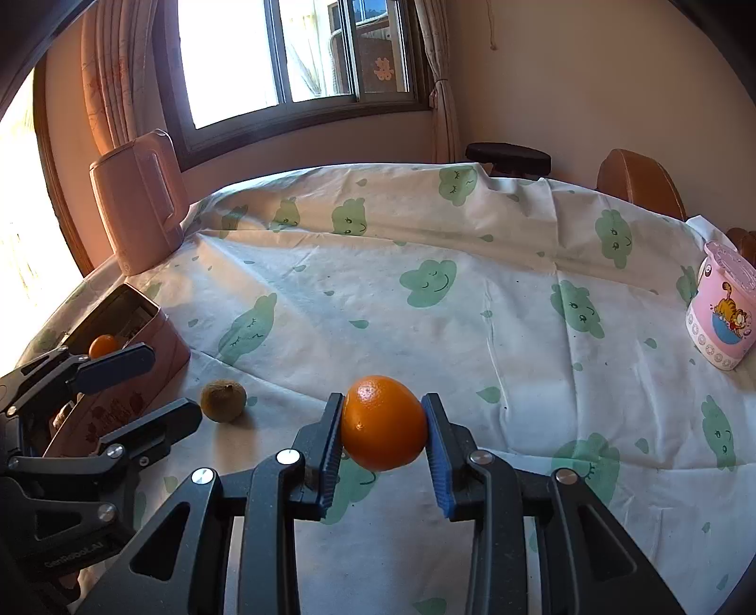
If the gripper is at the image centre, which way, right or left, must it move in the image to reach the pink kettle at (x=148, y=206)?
left
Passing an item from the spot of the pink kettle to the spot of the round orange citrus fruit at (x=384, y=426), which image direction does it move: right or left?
right
